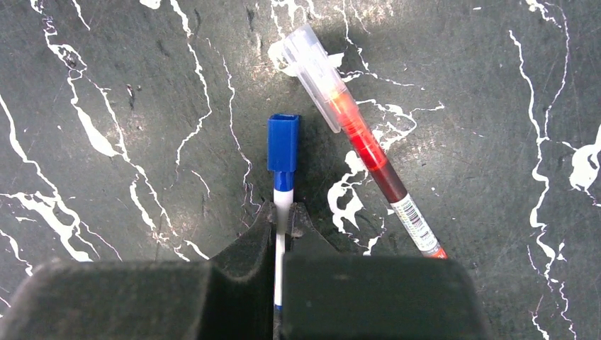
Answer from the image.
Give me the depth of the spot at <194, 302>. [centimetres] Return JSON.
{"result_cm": 3.1}
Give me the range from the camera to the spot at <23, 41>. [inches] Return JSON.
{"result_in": 5.4}
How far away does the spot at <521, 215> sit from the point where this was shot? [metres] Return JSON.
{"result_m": 0.144}
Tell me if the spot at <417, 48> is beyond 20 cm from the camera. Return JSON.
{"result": false}
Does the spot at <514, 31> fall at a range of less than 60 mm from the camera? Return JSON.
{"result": false}
